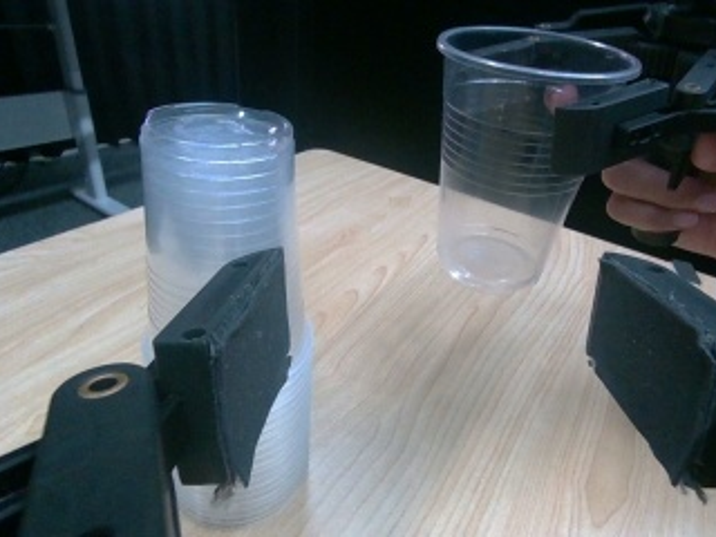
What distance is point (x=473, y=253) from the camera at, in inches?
around 7.9 inches
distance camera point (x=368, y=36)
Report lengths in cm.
around 114.2 centimetres
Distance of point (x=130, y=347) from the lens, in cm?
around 33.8 centimetres
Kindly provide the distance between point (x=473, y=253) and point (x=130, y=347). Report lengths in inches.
around 9.8 inches
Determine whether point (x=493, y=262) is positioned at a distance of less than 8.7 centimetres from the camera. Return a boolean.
false
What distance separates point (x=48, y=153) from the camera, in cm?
around 197.0 centimetres
